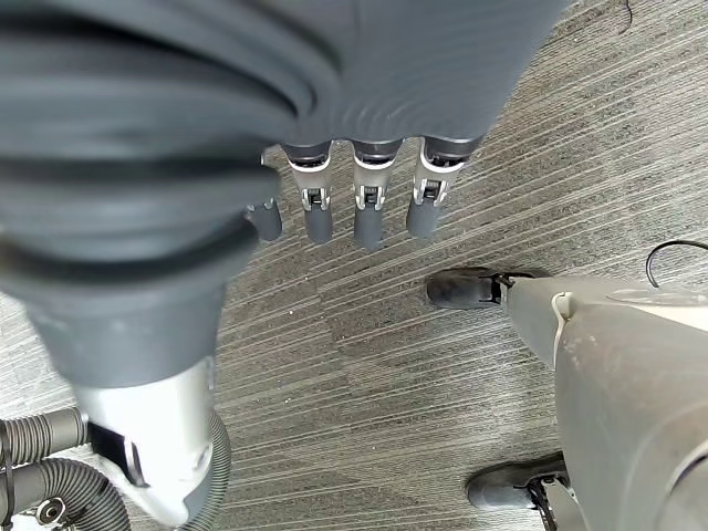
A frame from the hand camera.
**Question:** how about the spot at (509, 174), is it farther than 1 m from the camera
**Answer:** No.

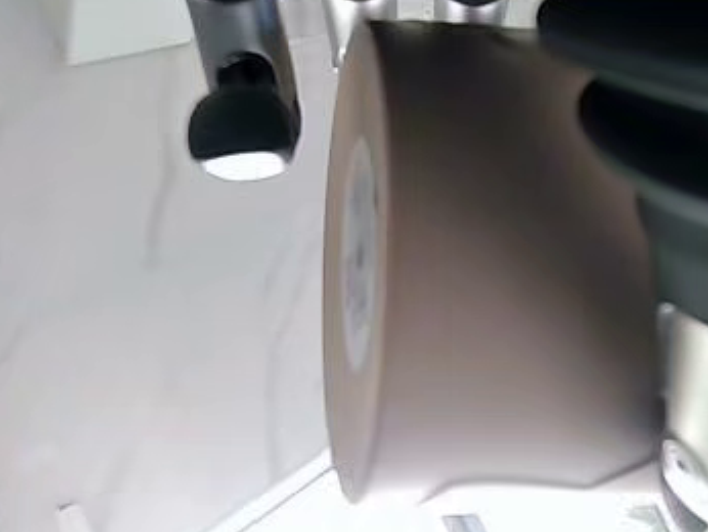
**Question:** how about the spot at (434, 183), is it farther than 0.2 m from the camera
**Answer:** No.

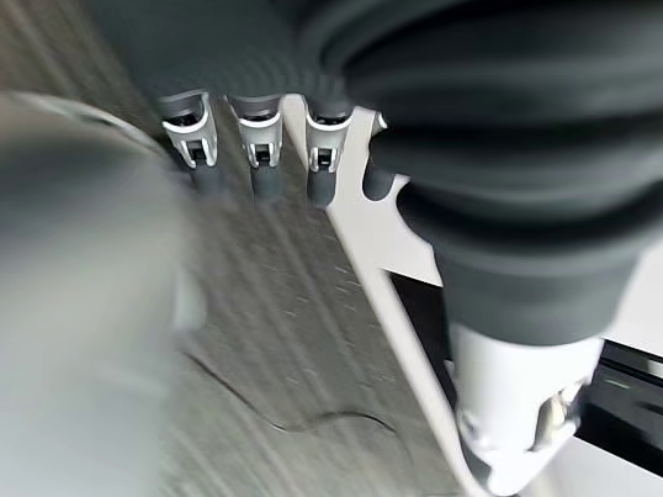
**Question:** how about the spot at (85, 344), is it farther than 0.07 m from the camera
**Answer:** Yes.

